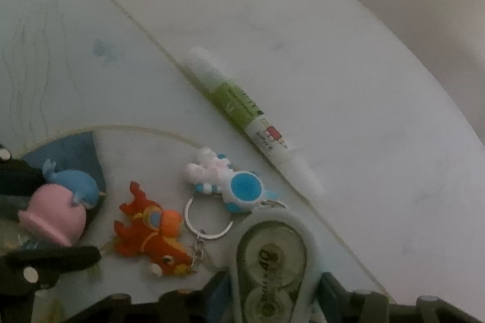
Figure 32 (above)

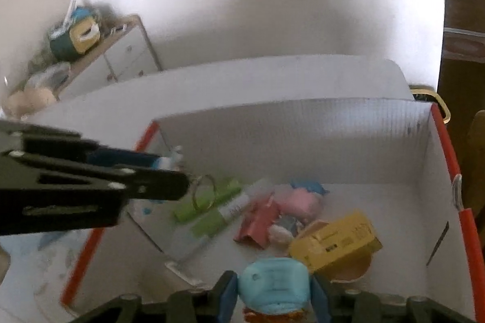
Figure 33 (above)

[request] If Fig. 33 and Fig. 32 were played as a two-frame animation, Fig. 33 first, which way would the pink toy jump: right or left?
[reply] left
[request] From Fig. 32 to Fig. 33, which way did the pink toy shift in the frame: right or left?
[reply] right
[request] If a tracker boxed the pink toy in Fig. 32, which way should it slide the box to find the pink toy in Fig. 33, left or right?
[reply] right
